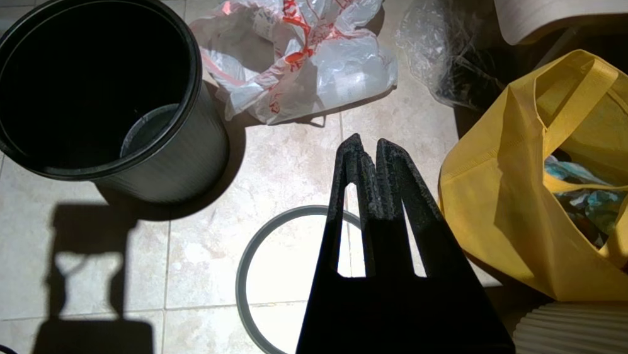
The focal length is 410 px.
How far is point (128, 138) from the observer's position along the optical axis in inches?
29.70

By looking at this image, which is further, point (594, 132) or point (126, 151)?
point (126, 151)

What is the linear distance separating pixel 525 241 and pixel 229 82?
546 mm

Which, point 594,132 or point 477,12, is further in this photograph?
point 477,12

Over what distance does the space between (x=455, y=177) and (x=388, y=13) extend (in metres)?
0.381

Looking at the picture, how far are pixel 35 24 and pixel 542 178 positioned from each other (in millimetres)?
627

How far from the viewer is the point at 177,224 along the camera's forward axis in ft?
2.335

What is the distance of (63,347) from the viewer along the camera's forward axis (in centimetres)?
66.6

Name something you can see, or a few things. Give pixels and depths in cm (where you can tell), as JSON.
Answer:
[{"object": "black bin", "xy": [96, 84], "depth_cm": 64.5}, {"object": "big yellow bag", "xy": [568, 192]}, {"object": "grey rim ring", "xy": [253, 241]}, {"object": "full trash bag", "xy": [308, 53], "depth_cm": 56.5}]

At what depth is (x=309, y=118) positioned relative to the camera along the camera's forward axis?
757 mm

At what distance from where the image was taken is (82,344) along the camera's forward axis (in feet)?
2.183

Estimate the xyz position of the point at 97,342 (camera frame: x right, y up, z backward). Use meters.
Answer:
(-0.341, -0.261, -0.665)

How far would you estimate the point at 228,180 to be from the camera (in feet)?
2.397

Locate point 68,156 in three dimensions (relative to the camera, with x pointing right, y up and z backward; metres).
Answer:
(-0.346, 0.030, -0.591)

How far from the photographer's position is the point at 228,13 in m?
0.591

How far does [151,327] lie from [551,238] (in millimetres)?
599

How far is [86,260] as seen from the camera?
703 mm
